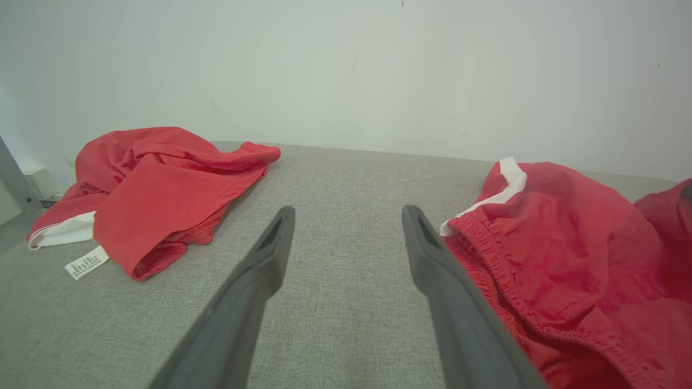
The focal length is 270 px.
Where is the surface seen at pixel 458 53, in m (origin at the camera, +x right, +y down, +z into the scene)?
(0.235, -0.297, 0.570)

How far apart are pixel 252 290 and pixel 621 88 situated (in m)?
0.860

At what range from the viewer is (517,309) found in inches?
7.82

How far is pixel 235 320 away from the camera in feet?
0.208

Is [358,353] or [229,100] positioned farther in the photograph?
[229,100]

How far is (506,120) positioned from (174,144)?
66.8 centimetres

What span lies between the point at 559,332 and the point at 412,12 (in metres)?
0.585

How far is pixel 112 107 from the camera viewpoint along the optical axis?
2.138ft

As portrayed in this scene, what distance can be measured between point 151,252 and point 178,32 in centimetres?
55.5

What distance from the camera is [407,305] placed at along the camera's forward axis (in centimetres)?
21.4

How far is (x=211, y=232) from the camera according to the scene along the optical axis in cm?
26.0

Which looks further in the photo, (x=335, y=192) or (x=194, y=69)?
(x=194, y=69)

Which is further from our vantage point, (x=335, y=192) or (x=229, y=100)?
(x=229, y=100)

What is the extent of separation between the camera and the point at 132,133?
0.340 meters

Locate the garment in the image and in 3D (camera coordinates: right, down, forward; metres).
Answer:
[570,255], at (0.197, 0.054, 0.228)

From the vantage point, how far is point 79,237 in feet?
0.861

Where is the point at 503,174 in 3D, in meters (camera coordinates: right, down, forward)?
(0.181, -0.023, 0.308)

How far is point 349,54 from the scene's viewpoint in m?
0.580
